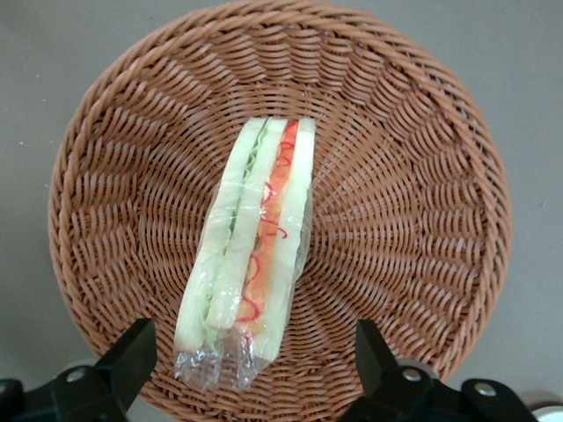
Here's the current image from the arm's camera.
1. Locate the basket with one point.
(x=413, y=220)
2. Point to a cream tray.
no cream tray visible
